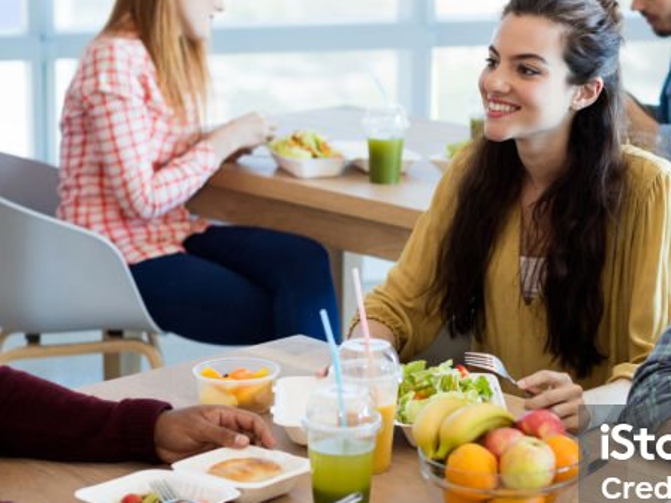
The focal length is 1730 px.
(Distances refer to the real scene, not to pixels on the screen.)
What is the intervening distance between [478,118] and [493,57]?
2.12 ft

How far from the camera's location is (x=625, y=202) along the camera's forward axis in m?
2.69

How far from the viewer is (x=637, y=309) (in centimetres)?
262

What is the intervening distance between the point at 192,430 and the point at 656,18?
2.63 m

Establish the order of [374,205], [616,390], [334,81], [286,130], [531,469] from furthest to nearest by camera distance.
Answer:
[334,81] → [286,130] → [374,205] → [616,390] → [531,469]

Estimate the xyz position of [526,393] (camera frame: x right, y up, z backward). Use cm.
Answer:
(25, -18, -223)

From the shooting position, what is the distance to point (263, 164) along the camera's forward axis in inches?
158

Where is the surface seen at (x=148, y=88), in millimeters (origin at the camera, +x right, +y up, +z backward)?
(-409, 357, -3842)

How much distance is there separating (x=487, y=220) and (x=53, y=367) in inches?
95.2

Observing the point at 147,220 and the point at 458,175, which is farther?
the point at 147,220

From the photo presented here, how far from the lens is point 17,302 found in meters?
3.72

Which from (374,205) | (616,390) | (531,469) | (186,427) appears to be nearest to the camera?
(531,469)

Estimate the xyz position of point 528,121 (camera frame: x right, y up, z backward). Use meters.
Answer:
(0.30, 0.20, -2.72)

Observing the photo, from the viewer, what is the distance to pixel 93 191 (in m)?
3.85

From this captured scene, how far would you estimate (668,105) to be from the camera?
4.28 meters

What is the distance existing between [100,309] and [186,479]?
1906 millimetres

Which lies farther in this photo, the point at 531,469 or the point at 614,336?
the point at 614,336

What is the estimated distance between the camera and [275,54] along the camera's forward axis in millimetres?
5877

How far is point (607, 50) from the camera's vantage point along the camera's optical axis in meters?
2.81

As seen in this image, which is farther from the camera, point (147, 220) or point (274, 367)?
point (147, 220)

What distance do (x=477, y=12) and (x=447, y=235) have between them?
134 inches

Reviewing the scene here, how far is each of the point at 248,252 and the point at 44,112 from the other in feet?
6.46

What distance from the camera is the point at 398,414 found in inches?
79.7
